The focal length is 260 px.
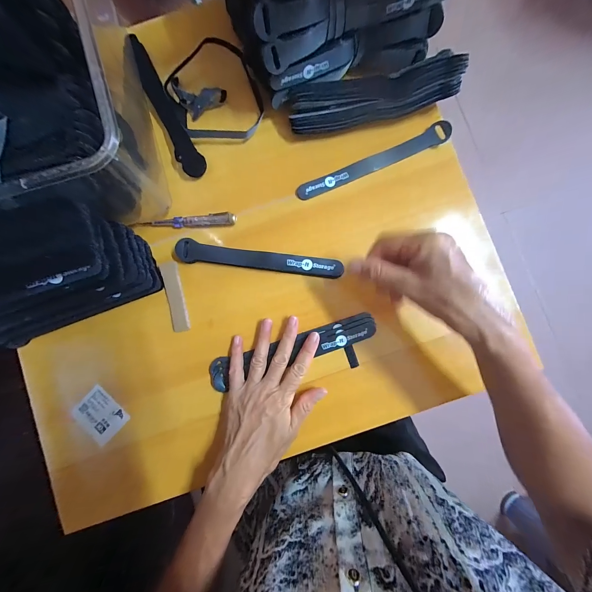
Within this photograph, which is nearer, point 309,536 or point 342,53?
point 309,536

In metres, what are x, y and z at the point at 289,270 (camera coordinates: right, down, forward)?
(-0.008, -0.031, 0.318)

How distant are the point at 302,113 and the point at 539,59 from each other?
4.165 ft

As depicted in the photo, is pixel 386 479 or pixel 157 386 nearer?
pixel 386 479

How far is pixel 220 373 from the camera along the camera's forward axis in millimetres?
315

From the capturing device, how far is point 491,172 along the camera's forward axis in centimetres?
122.9

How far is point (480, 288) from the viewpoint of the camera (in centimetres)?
20.5

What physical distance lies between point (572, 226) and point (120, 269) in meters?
1.658

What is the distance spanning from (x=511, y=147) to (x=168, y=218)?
1.508 meters

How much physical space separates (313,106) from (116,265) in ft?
0.938

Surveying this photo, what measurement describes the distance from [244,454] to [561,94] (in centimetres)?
159.4

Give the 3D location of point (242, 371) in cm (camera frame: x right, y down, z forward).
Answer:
(-6.2, 8.8, 30.3)

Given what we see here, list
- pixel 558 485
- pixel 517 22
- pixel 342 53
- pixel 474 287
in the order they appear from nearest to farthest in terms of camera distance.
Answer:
pixel 474 287 → pixel 558 485 → pixel 342 53 → pixel 517 22

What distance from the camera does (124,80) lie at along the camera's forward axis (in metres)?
0.338

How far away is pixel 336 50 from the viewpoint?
28.5cm

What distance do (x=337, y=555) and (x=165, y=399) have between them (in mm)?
239

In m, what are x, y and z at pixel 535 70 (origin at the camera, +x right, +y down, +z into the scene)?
(0.898, -0.847, 0.980)

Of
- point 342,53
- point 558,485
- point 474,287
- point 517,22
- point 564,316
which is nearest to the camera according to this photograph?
point 474,287

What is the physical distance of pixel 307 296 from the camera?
1.069ft

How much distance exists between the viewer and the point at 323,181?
0.330m

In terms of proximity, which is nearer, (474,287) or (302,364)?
(474,287)

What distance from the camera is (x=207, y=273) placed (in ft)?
1.068

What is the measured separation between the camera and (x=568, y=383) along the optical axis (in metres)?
1.130
